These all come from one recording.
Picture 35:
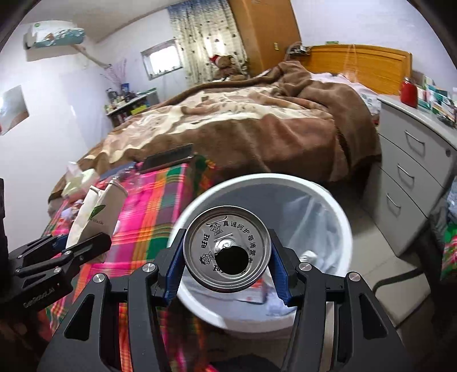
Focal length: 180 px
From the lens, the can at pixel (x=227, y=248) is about 9.7 cm away.
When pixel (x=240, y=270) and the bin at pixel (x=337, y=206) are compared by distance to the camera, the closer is pixel (x=240, y=270).
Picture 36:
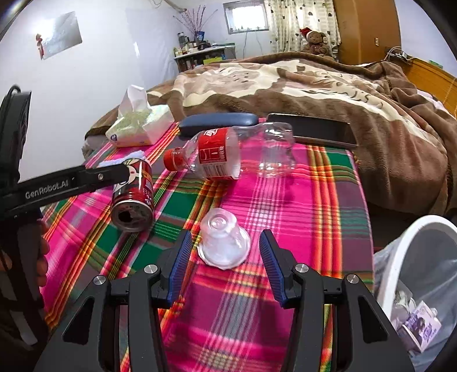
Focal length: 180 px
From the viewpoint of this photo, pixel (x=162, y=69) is 170.5 cm away.
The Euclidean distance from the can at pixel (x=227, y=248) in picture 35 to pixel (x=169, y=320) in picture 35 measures 14.9 cm.
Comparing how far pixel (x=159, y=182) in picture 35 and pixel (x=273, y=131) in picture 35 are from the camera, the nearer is pixel (x=159, y=182) in picture 35.
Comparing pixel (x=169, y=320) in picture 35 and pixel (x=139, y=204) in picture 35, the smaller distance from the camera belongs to pixel (x=169, y=320) in picture 35.
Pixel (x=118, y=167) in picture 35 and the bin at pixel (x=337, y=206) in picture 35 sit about 52.4 cm from each other.
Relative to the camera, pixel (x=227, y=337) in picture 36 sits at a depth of 9.6 cm.
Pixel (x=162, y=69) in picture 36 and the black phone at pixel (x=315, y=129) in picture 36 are 215.0 cm apart.
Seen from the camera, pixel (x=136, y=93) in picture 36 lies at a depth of 27.6 cm.
